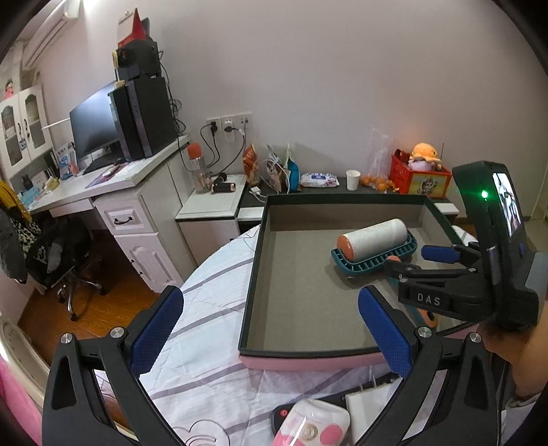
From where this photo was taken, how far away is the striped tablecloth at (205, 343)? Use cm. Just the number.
19.7

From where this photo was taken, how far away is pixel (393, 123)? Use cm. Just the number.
86.8

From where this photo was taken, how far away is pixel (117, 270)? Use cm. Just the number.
123.5

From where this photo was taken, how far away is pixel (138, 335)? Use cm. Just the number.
6.5

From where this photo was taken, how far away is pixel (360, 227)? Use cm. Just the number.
31.6

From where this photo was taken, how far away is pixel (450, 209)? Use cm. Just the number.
79.6

